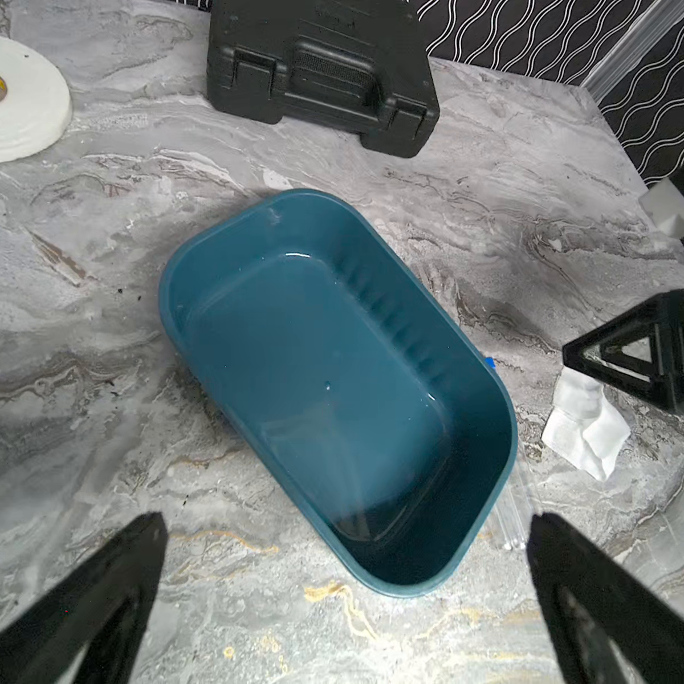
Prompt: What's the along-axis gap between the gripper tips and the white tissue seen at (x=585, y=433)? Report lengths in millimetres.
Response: 229 millimetres

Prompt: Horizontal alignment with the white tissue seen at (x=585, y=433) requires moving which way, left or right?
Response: right

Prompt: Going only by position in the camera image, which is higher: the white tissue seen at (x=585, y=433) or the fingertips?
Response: the white tissue seen at (x=585, y=433)

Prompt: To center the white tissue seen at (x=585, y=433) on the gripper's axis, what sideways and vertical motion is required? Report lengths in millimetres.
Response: right: 232 millimetres; down: 172 millimetres

